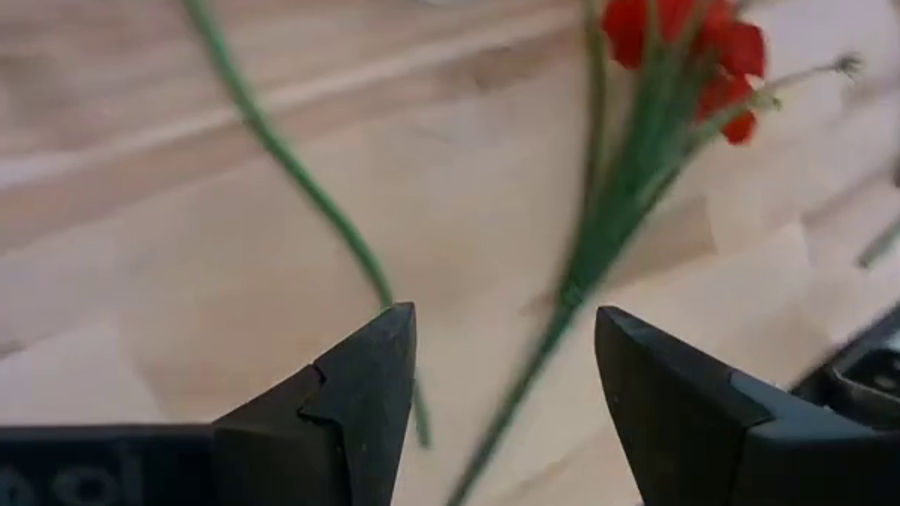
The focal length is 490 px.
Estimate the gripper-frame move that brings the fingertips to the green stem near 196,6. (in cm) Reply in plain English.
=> To touch the green stem near 196,6, the robot must shift its gripper 9.5 centimeters to the left, 7.4 centimeters up and 6.9 centimeters forward.
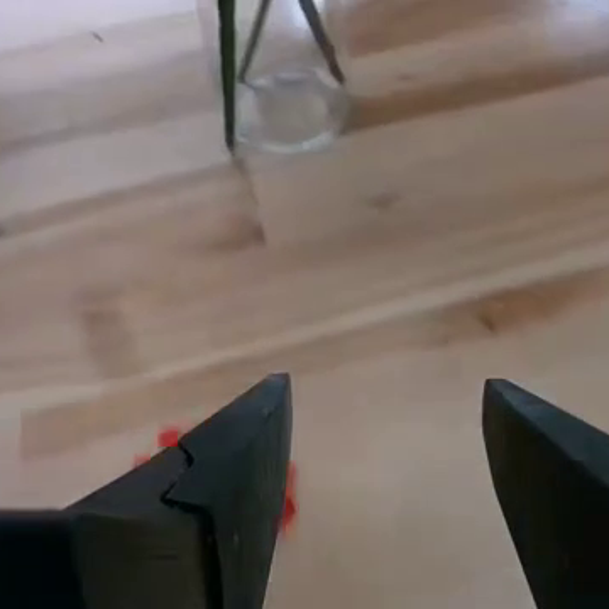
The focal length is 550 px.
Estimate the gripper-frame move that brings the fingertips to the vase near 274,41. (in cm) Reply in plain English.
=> To touch the vase near 274,41, the robot must shift its gripper 4.4 centimeters to the left, 8.7 centimeters up and 19.3 centimeters forward.
